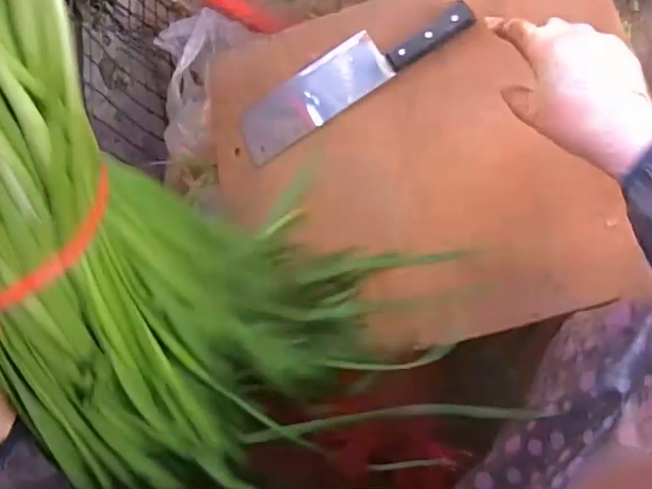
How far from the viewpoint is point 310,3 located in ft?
2.958

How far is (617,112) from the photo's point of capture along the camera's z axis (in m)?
0.267

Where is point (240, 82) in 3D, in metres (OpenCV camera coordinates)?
(-0.098, -0.176, 0.599)

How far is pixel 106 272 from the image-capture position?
19.8 centimetres

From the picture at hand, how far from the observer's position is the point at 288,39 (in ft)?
1.916

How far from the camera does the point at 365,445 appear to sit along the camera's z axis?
745 mm

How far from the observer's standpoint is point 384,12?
0.551 metres

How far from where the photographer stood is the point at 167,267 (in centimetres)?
24.5

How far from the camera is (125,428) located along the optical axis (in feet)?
0.774

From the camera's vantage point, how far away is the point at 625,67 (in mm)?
297

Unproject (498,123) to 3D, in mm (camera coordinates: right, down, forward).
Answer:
(163, -114, 504)
